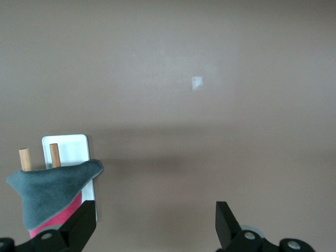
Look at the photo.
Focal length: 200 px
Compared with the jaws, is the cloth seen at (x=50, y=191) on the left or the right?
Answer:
My answer: left.
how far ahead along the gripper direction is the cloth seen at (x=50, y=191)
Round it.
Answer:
Approx. 22 cm.
